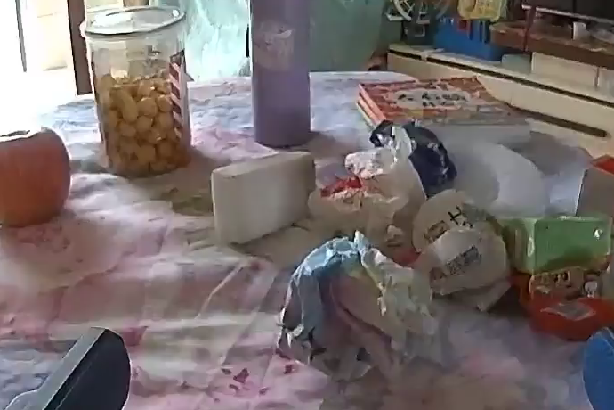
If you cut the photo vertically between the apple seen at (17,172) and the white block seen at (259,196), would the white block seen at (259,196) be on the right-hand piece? yes
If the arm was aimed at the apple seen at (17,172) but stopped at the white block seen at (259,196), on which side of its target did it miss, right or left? right
